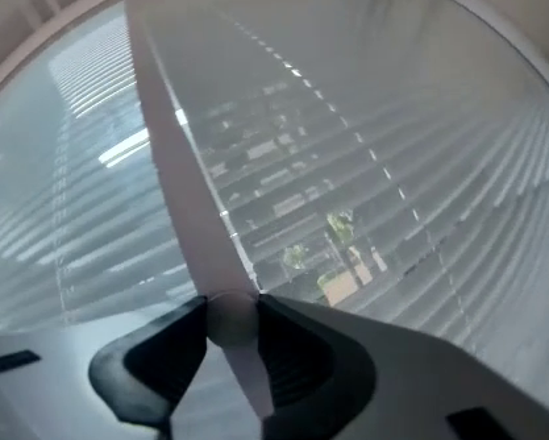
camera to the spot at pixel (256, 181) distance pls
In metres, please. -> 0.16m, roughly.
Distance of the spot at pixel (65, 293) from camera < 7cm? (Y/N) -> N
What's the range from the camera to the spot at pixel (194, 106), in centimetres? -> It's roughly 18cm from the lens.
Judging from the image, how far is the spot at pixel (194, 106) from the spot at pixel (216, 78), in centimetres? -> Just about 5cm.
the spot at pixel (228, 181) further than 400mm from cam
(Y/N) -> N
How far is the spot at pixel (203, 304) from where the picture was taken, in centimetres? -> It's 10cm away.
